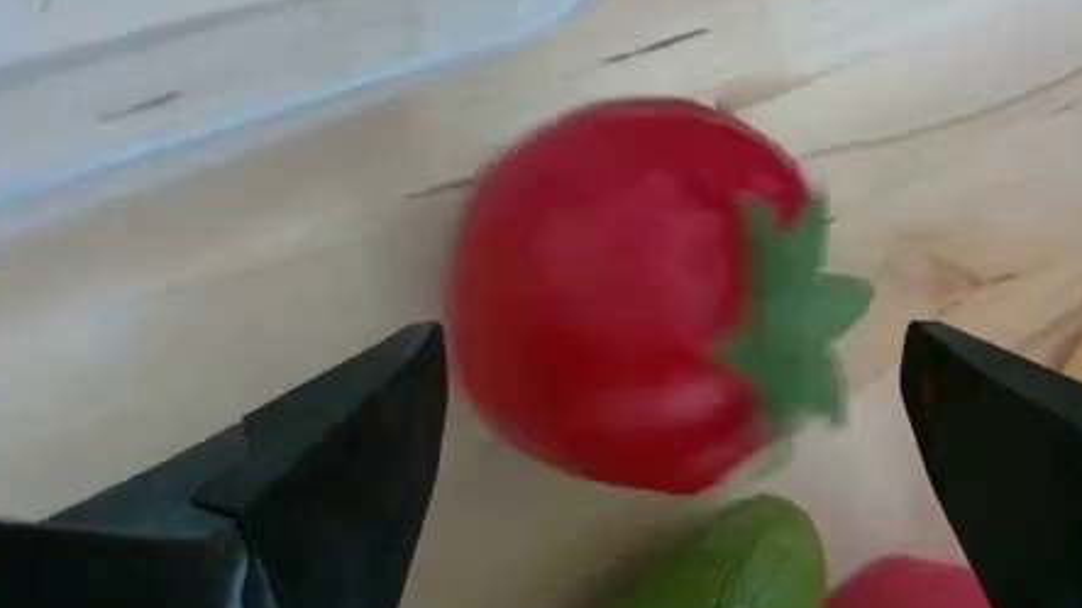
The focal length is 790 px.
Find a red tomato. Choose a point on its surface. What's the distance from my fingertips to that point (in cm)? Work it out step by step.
Where the fingertips would meet: at (677, 365), depth ≈ 11.0 cm
Red tomato: at (633, 289), depth ≈ 11.5 cm
Forward = object depth − fingertip depth = 11.5 − 11.0 = 0.5 cm
Right of the fingertips ≈ -0.6 cm
Down from the fingertips ≈ -1.0 cm
Straight-line distance = √(forward² + right² + down²) = √(0.5² + (-0.6)² + (-1.0)²) = 1.3 cm
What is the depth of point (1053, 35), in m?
0.251
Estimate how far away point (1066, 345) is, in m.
0.243
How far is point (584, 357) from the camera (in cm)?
11.6
